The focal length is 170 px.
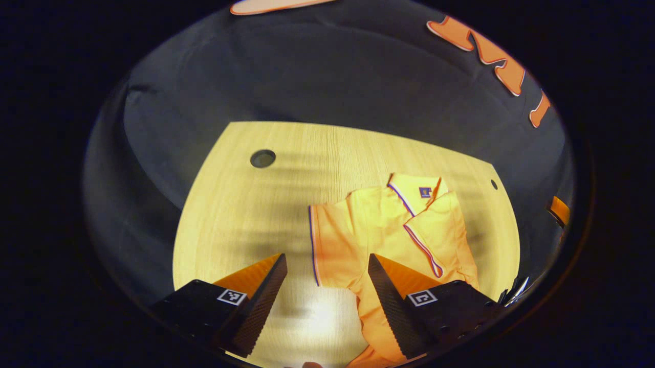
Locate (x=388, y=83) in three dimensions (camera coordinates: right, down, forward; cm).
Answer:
(12.7, -25.6, 26.0)

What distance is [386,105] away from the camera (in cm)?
32.3

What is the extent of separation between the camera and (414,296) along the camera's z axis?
6.4 centimetres

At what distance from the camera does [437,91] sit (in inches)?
9.67

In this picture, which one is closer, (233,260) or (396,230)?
(233,260)

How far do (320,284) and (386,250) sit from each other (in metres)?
0.125

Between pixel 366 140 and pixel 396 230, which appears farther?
pixel 366 140

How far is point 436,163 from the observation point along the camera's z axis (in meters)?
0.402

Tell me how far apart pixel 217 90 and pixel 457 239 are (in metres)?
0.695

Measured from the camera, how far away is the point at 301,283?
0.697ft

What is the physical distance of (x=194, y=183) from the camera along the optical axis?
27.5 cm

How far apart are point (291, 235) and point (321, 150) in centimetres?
22.5

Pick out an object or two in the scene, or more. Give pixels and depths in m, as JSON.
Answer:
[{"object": "table", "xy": [245, 204], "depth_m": 0.274}, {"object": "shirt", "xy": [393, 229], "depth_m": 0.269}]

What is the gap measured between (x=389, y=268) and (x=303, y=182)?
24.4 centimetres

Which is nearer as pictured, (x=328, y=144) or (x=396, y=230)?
(x=396, y=230)

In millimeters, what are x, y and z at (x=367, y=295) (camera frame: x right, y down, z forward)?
(59, 185, 196)

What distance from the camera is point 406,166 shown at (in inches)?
14.75

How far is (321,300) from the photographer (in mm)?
200
